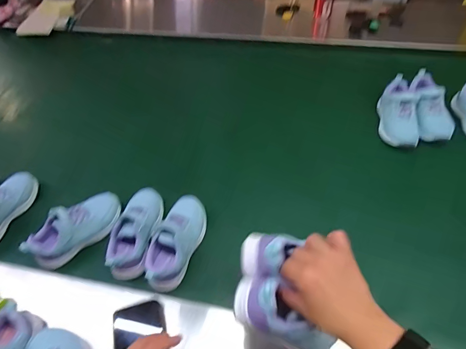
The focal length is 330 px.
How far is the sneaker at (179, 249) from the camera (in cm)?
59.0
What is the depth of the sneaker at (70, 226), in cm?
61.8
